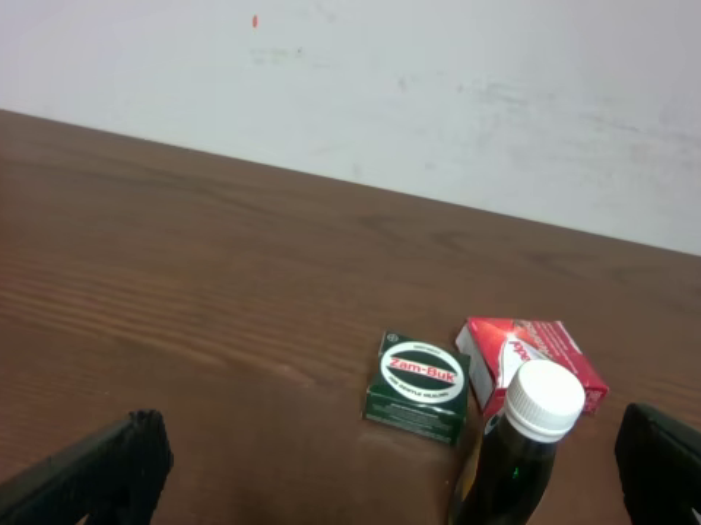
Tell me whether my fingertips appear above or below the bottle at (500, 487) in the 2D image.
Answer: Above.
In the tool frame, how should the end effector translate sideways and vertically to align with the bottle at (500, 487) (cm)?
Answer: 5.3cm right, 10.6cm down.
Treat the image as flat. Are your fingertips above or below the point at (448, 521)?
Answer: Above.
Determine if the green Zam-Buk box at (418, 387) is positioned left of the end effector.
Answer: No.
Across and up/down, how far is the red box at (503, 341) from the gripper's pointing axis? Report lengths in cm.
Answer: 8.6cm right, 12.4cm down.
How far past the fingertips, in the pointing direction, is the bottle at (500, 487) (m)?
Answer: About 0.072m.
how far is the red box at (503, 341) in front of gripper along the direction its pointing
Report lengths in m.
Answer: About 0.206m.
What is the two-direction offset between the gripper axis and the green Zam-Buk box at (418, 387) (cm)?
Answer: 2.3cm right, 12.7cm down.
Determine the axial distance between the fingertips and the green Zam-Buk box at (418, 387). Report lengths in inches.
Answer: About 6.4in.
